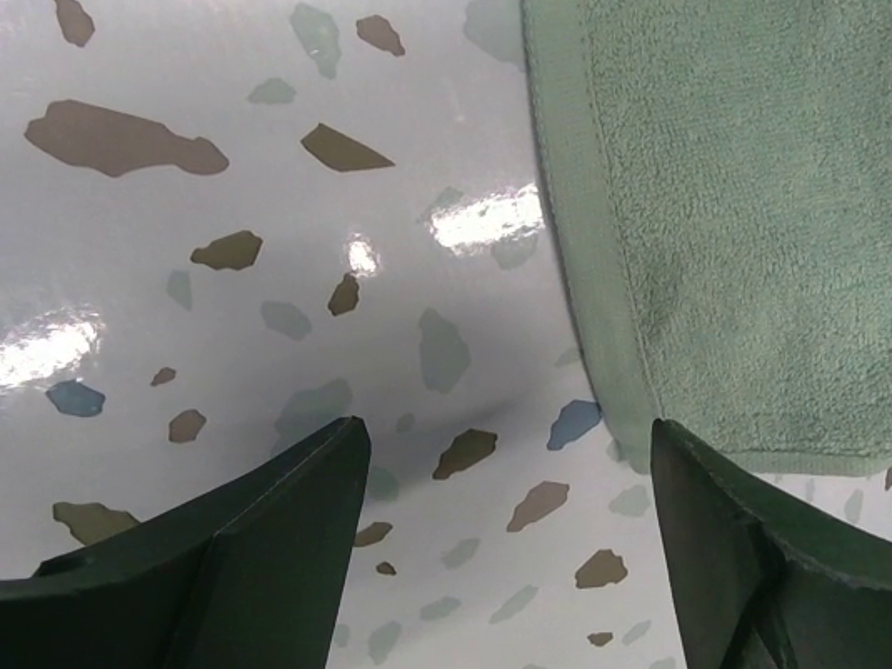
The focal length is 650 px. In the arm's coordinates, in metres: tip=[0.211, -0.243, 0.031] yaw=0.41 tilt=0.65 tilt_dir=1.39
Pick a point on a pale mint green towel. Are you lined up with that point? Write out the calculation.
Pale mint green towel: pixel (801, 119)
Where the gripper would land if it went straight down: (475, 396)
Offset right in the image ≈ 0.079 m
Offset up in the image ≈ 0.069 m
Image right, in the arm's axes = (cos(yaw), sin(yaw)) = (cos(0.41), sin(0.41)) = (0.917, 0.399)
Image up, in the arm's axes = (-sin(yaw), cos(yaw)) = (-0.399, 0.917)
Move = offset right × image right + offset up × image up = 0.079 × (0.917, 0.399) + 0.069 × (-0.399, 0.917) = (0.045, 0.095) m
Target = tip + move = (0.211, -0.243) + (0.045, 0.095) = (0.256, -0.148) m
Length of the move = √(0.045² + 0.095²) = 0.105 m
Lined up (within 0.02 m)? 0.105 ≥ 0.02, so no
